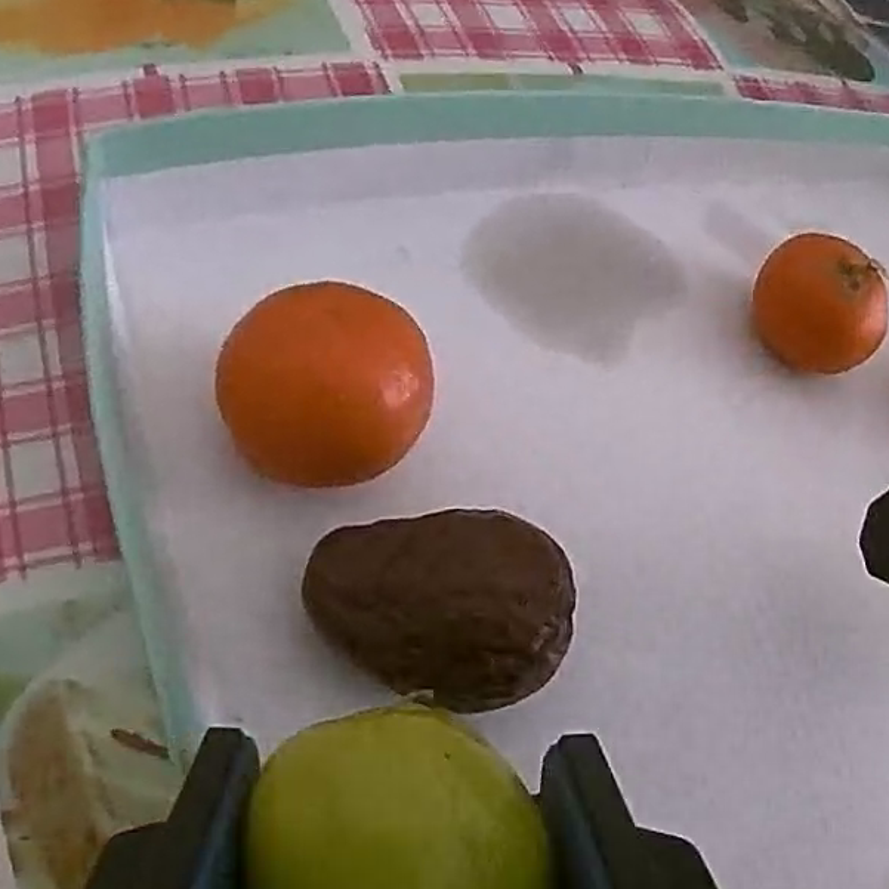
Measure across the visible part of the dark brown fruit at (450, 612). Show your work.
Actual span ≈ 4.2 cm
Opposite edges: (322, 634), (574, 592)
Span in the image = √((574 − 322)² + (634 − 592)²) = 255 px
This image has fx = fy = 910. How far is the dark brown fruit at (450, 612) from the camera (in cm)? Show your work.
Distance = focal length × actual span / span in the image = 910 × 4.2 / 255 = 15.0 cm
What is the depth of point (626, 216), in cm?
22.4
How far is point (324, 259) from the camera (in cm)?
19.6
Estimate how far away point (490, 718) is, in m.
0.164
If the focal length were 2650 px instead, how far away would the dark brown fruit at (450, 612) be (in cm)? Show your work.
Distance = focal length × actual span / span in the image = 2650 × 4.2 / 255 = 43.6 cm
